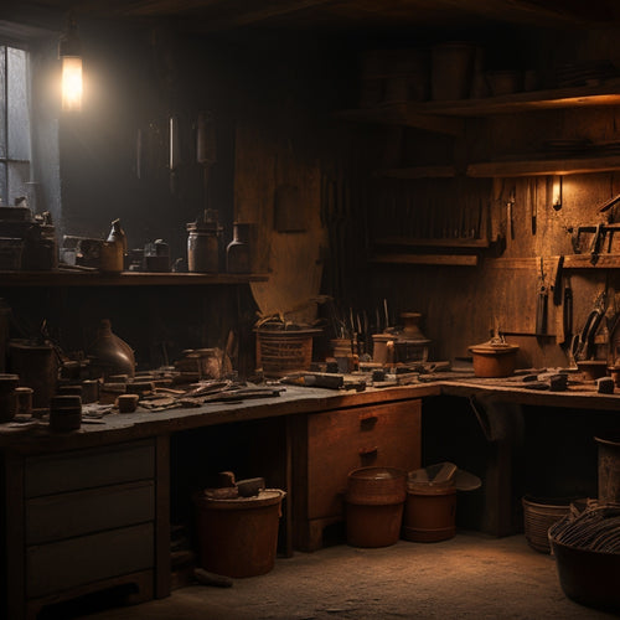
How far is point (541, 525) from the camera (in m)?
5.879
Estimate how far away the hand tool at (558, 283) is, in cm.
669.1
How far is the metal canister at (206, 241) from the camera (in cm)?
625.0
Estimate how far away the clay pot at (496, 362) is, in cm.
637.1
